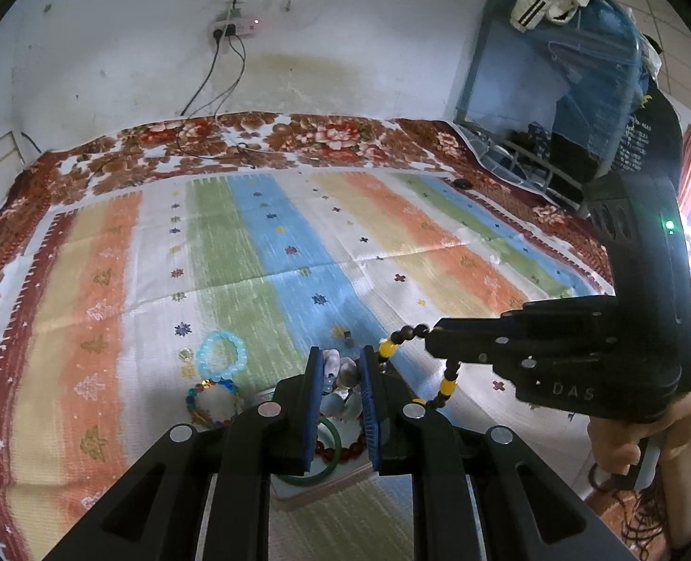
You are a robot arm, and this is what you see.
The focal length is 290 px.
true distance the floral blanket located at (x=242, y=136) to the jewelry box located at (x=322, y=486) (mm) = 1031
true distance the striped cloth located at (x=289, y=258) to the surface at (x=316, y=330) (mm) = 150
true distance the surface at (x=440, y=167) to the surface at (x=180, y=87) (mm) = 1091
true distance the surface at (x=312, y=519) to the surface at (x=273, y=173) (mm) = 765
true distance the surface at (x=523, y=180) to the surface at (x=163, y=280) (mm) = 1421
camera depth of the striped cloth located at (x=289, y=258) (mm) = 462
